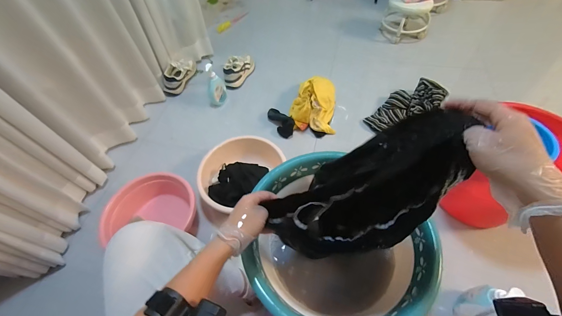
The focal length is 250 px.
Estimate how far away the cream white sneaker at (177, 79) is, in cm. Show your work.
Edge pixels: (190, 59), (165, 94)
Actual size parallel to the image plane ≈ 23.3 cm
Size in pixels = √((190 − 165)² + (94 − 59)²) = 43 px
Distance = focal length × actual size / size in pixels = 250 × 23.3 / 43 = 135.5 cm
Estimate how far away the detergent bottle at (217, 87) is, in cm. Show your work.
Edge pixels: (211, 63), (217, 107)
Actual size parallel to the image plane ≈ 21.7 cm
Size in pixels = √((217 − 211)² + (107 − 63)²) = 44 px
Distance = focal length × actual size / size in pixels = 250 × 21.7 / 44 = 123.3 cm
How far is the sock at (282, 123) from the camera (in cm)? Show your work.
Edge pixels: (270, 108), (290, 136)
Actual size parallel to the image plane ≈ 16.1 cm
Size in pixels = √((290 − 270)² + (136 − 108)²) = 34 px
Distance = focal length × actual size / size in pixels = 250 × 16.1 / 34 = 118.4 cm
